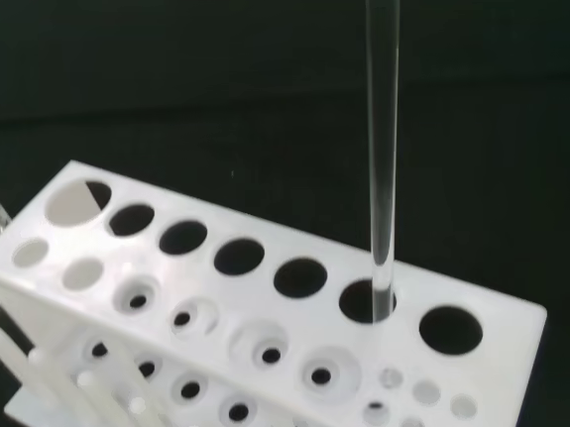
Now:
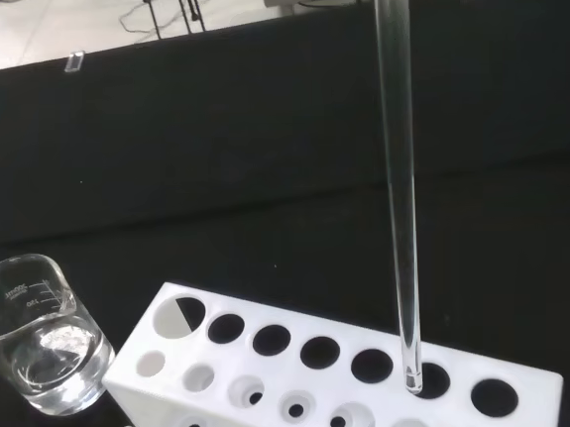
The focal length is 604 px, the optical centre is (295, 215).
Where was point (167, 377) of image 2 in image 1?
[45, 271]
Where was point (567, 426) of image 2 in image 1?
[554, 385]
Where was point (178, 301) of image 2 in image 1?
[90, 186]
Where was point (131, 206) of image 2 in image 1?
[85, 96]
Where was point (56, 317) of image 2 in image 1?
out of view
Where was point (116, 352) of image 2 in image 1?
hidden
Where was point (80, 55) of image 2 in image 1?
out of view
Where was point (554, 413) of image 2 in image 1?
[529, 357]
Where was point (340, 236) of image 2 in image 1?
[315, 145]
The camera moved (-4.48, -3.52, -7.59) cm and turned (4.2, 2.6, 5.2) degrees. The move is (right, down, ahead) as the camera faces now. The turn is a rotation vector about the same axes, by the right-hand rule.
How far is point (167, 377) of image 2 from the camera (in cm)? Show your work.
Match in image 1: (45, 271)
Lens distortion: small
Without the rotation = (45, 271) rotated by (-4.2, -2.6, -5.2) degrees = (18, 342)
Parallax in x = 18 - 167 = -149 px
Pixels from centre = 18 - 295 = -277 px
Depth = (focal length * move right - pixels from centre * move ahead) / parallax = (604 * (-4.48) - (-277) * (-7.59)) / (-149) = (-2705.92 - 2102.43) / (-149) = -4808.35 / (-149) = 32.3 cm
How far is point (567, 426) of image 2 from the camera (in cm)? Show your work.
Match in image 1: (554, 385)
Lens distortion: small
Without the rotation = (554, 385) rotated by (-4.2, -2.6, -5.2) degrees = (544, 407)
Parallax in x = 544 - 567 = -23 px
Pixels from centre = 544 - 295 = 249 px
Depth = (focal length * move right - pixels from centre * move ahead) / parallax = (604 * (-4.48) - 249 * (-7.59)) / (-23) = (-2705.92 - (-1889.91)) / (-23) = -816.01 / (-23) = 35.5 cm
